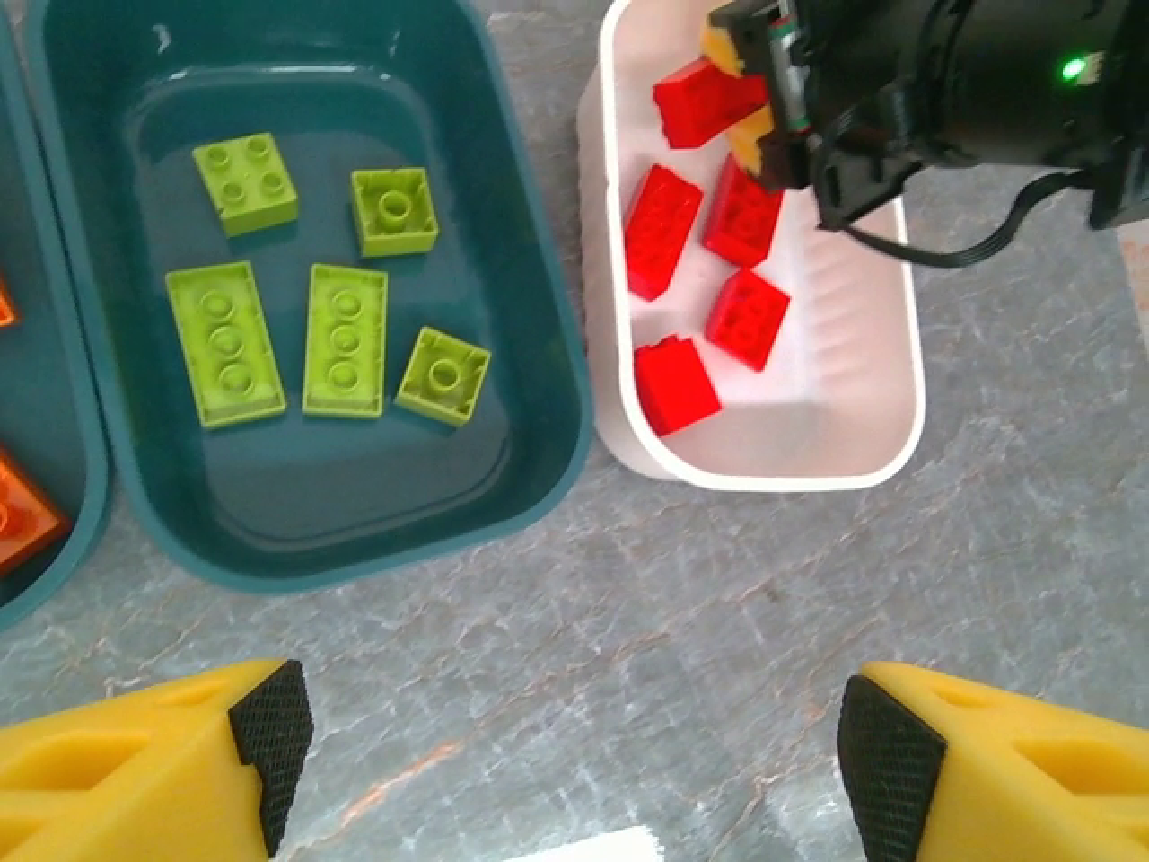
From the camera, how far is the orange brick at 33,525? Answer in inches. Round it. 10 in
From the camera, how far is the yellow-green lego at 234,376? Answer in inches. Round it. 11 in
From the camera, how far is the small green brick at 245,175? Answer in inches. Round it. 11 in
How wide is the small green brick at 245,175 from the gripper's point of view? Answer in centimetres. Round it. 3 cm
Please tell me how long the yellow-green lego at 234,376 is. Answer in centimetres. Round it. 7 cm
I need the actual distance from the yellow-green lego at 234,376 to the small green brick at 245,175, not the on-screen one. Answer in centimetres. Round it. 8 cm
